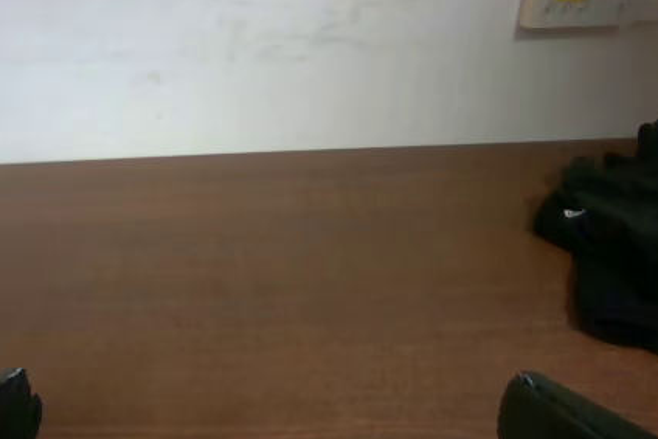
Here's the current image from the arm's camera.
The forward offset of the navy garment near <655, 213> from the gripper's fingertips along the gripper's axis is 301 mm.
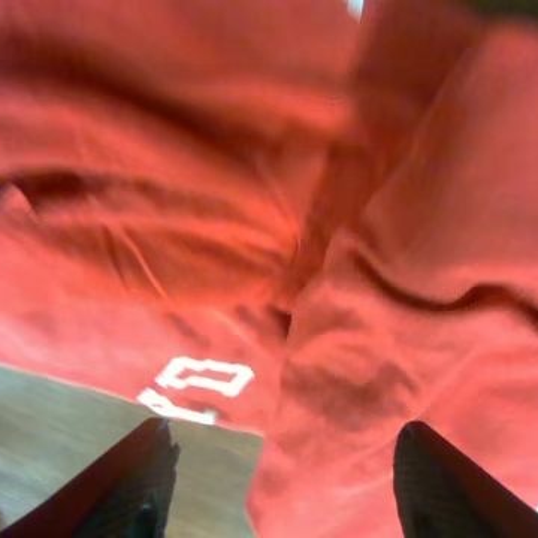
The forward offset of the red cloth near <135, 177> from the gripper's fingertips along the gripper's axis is 126 mm.
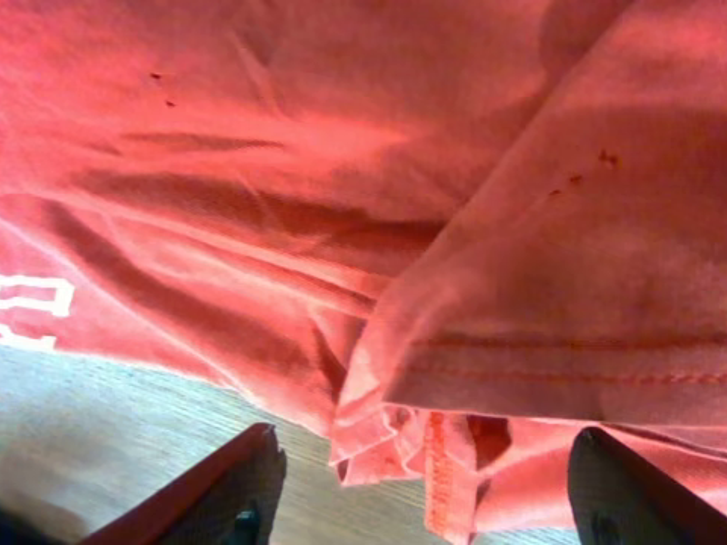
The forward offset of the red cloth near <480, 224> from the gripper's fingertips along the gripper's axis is 34 mm.
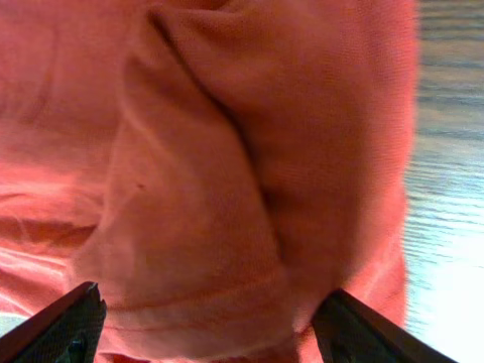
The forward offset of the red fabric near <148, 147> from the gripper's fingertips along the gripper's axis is 32 mm.
